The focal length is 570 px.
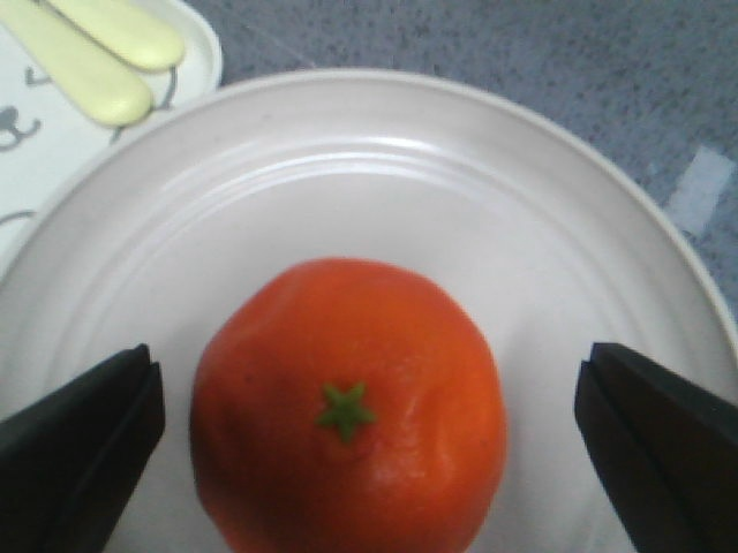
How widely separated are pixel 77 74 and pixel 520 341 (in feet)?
0.55

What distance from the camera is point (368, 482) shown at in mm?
100

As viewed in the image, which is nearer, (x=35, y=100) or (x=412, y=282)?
(x=412, y=282)

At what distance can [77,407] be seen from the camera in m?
0.09

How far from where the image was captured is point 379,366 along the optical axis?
0.11m

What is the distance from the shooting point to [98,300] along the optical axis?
0.515ft

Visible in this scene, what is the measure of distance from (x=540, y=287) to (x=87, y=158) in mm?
148

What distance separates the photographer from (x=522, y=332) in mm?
169

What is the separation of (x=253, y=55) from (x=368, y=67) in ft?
0.14

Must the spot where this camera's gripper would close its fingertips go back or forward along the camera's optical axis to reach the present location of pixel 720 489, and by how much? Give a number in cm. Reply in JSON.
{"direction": "back", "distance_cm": 4.0}

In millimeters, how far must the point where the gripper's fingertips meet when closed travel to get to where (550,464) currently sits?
67

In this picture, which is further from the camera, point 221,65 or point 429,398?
point 221,65

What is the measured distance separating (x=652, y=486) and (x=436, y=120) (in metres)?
0.12

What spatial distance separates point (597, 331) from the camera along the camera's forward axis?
171 millimetres

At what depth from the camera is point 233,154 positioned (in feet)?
0.57

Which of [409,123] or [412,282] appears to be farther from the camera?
[409,123]

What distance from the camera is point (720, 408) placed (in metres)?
0.09

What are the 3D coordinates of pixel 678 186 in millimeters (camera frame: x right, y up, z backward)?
(109, 24, -202)

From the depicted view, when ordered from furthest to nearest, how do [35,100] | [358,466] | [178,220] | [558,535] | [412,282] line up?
[35,100], [178,220], [558,535], [412,282], [358,466]

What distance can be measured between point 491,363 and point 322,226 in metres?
0.07

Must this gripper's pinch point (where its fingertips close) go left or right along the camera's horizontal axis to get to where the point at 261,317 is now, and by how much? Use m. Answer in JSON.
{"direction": "left", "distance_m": 0.022}

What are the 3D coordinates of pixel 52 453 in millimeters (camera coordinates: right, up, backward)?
(-45, -28, -81)

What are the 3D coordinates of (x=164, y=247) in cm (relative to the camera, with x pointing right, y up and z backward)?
(-6.0, 0.2, -16.6)

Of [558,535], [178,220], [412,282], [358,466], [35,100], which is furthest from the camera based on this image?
[35,100]

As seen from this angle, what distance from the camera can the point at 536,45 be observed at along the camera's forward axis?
8.87 inches

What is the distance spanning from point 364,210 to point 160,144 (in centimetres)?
6.3

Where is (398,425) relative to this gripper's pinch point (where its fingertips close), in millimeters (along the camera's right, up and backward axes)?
(6, 2, 13)
